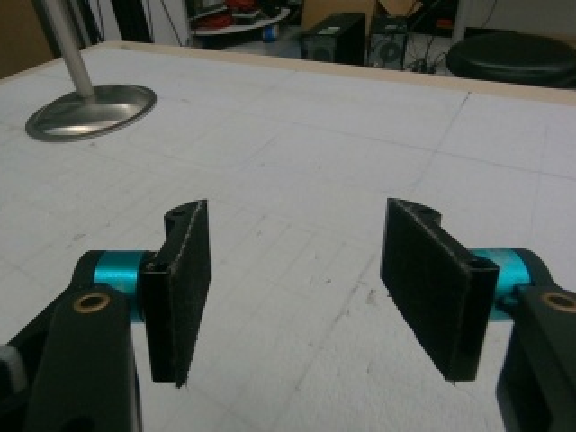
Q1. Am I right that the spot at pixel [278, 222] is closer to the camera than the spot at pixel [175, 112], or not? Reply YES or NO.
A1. YES

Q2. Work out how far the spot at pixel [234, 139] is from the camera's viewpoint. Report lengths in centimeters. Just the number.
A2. 36.0

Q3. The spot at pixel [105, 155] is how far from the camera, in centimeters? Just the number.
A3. 35.2

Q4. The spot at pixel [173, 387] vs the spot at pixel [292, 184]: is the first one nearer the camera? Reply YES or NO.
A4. YES

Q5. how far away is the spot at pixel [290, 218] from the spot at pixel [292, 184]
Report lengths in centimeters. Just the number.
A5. 4.1

